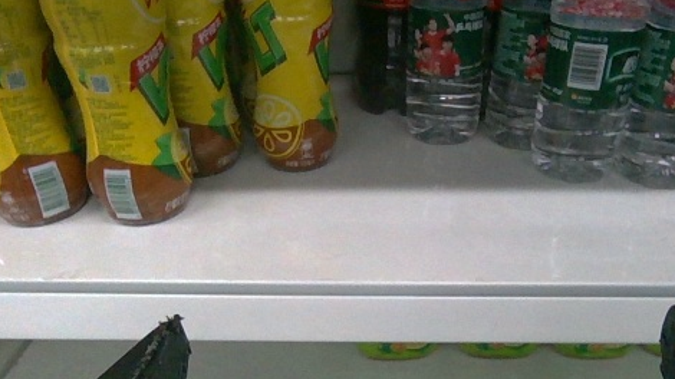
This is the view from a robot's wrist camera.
Follow the gripper's pointing line: does it get within 5 centimeters of the cola bottle at (385, 0)? Format: JSON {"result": true}
After going 19 centimeters forward, am I still short of the cola bottle at (385, 0)? Format: JSON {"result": true}
